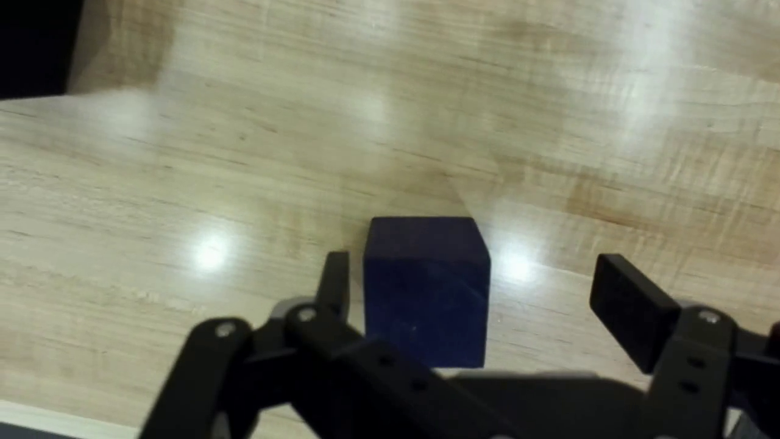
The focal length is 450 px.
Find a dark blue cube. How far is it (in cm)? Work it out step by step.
Pixel: (426, 305)
Endpoints: (364, 290), (489, 292)
Size in pixels = √((489 − 364)² + (292 − 290)²) = 125 px
Physical size ≈ 4.8 cm
Depth = focal length × physical size ÷ size in pixels = 450 × 4.8 ÷ 125 = 17.3 cm
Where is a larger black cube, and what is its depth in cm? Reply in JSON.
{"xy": [33, 49], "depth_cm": 17.9}
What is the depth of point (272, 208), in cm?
22.1
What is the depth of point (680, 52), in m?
0.19
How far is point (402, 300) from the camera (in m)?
0.17
